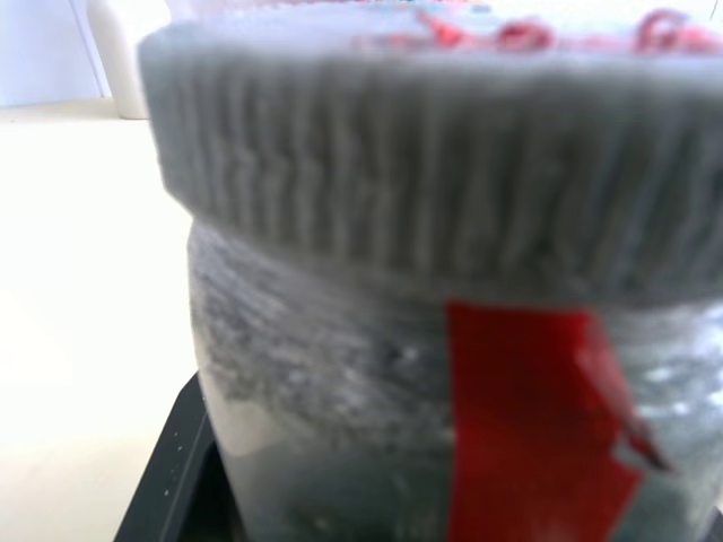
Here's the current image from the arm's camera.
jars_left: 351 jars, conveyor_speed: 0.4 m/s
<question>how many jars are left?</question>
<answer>There are 351 jars left.</answer>
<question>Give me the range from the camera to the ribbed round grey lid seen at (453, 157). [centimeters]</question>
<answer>The ribbed round grey lid seen at (453, 157) has a depth from the camera of 5.4cm.</answer>
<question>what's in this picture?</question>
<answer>A blurry close-up of a grey, ribbed-lid container with a red strip on its side and red marks on top, above a pale surface with a white object in the background.</answer>
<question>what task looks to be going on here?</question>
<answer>The gripper seems to be reaching for or holding a container with a ribbed lid, though one frame doesn't show which.</answer>
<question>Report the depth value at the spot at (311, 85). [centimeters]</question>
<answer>The camera's distance to the spot at (311, 85) comes out to 6.2cm.</answer>
